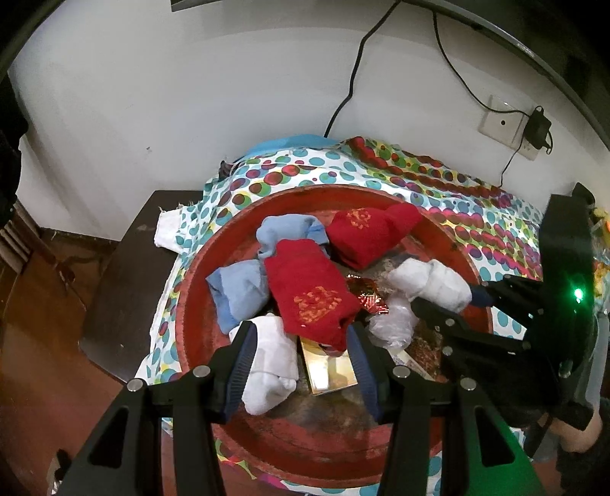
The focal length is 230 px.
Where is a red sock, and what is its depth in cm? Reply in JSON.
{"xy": [316, 305], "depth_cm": 16.2}
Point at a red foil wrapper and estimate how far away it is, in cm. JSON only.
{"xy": [361, 286], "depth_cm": 22.4}
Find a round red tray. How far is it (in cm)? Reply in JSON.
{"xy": [320, 441], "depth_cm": 16.7}
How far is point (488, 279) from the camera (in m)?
0.26
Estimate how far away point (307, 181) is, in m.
0.32
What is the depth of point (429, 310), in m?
0.16
